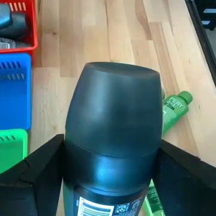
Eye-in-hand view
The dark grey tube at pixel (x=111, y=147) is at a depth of 3.0 inches.
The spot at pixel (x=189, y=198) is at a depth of 2.8 inches.
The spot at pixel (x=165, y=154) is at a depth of 3.3 inches.
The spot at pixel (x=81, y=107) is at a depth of 3.2 inches.
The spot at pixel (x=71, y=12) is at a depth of 14.9 inches.
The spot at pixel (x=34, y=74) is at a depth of 12.4 inches.
